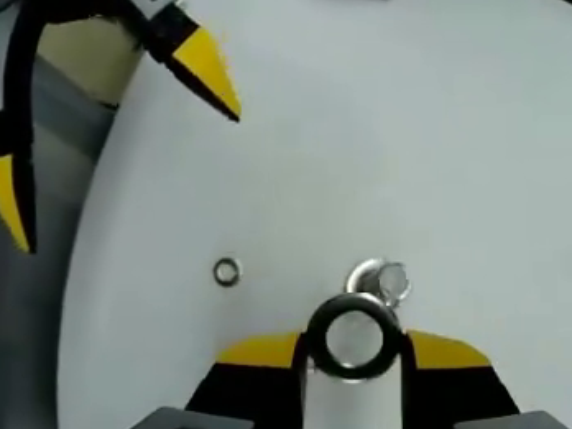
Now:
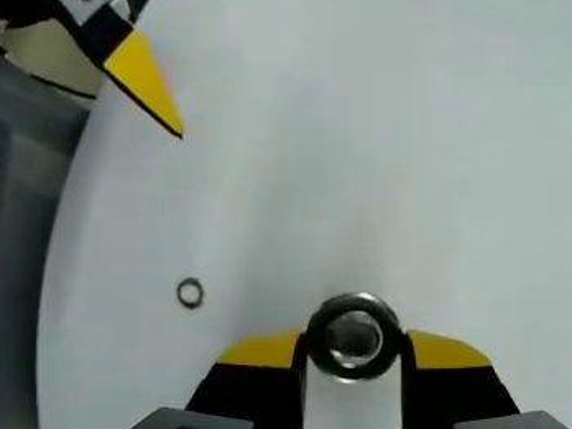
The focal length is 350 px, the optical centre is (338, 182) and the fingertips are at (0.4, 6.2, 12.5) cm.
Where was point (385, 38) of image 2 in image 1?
[385, 50]
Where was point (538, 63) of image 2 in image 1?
[517, 70]
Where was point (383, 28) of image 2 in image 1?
[383, 42]
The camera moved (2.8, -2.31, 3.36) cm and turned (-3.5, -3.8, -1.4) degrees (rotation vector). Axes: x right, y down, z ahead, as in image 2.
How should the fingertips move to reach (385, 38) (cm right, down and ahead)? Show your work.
Same point in image 1: (385, 50)
Lens distortion: small
Without the rotation = (385, 50) rotated by (3.5, 3.8, 1.4) degrees = (414, 25)
Shift in x = 414 - 385 = 29 px
Pixels from centre = 414 - 338 = 76 px
Depth = (focal length · move right - pixels from centre · move ahead) / shift = (350 · 2.8 - 76 · 3.36) / 29 = (980 - 255.36) / 29 = 724.64 / 29 = 25.0 cm
Right of the camera ≈ 3.6 cm
Down from the camera ≈ -11.0 cm
From the fingertips = (right, down, depth) - fingertips = (3.6, -11.0, 25.0) - (0.4, 6.2, 12.5) = (3.2, -17.2, 12.5) cm
Is that point where the fingertips would close? no
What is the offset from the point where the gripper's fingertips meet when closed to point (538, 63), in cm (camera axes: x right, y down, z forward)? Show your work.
Same point in image 1: (517, 70)
Lens distortion: too large to triangulate
Depth ≈ 24.5 cm
Right of the camera ≈ 16.6 cm
Down from the camera ≈ -9.9 cm
From the fingertips = (right, down, depth) - fingertips = (16.6, -9.9, 24.5) - (0.4, 6.2, 12.5) = (16.2, -16.1, 12.0) cm
Is that point where the fingertips would close? no
